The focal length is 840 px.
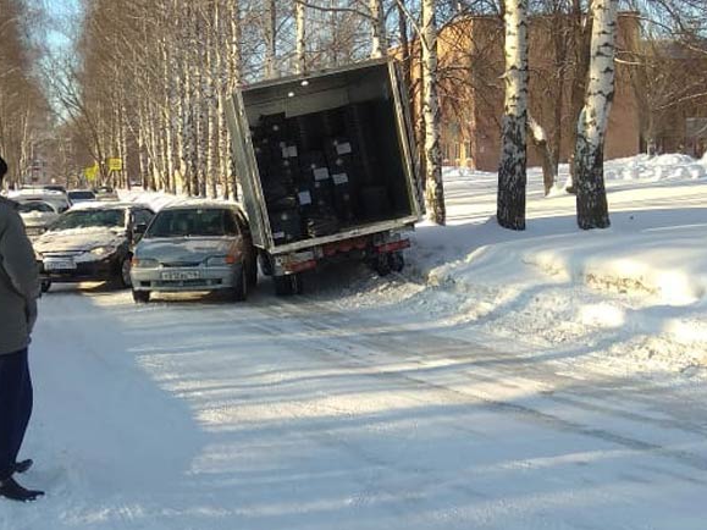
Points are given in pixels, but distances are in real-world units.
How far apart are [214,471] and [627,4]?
2037 centimetres

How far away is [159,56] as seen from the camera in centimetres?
4021

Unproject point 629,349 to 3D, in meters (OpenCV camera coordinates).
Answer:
(2.68, 0.82, 8.14)

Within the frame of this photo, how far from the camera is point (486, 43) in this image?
2544cm

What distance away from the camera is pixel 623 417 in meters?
6.09

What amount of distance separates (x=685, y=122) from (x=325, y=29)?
154 ft

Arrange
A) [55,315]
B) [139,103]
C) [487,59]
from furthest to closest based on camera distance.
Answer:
[139,103] > [487,59] > [55,315]

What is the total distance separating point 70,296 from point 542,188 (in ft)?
83.8

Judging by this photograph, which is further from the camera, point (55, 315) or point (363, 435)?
point (55, 315)

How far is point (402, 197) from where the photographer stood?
1418cm

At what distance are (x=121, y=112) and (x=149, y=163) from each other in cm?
583

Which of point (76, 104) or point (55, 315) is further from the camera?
point (76, 104)

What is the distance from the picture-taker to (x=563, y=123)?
40708 millimetres

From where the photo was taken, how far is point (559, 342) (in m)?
8.66

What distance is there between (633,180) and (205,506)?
3606 cm

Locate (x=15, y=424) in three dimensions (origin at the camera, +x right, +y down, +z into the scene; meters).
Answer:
(-1.87, 0.88, 4.60)

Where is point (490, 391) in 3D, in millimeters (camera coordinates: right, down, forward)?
(1128, 1043, 6907)

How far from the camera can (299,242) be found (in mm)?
12765

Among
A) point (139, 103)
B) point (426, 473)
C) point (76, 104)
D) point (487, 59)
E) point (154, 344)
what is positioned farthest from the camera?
point (76, 104)

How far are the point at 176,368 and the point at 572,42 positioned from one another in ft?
71.0

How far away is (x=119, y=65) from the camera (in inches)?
1945

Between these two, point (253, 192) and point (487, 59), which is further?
point (487, 59)

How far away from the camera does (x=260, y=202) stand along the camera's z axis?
41.2 feet
